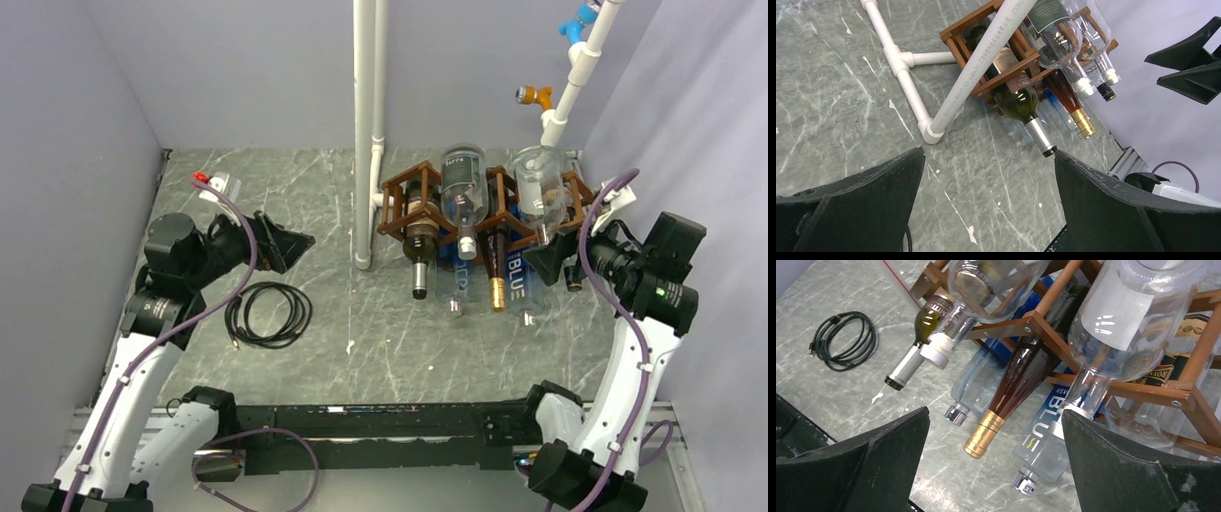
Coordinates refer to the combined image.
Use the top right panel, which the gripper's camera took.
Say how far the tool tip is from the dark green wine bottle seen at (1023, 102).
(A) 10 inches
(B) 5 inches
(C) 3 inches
A

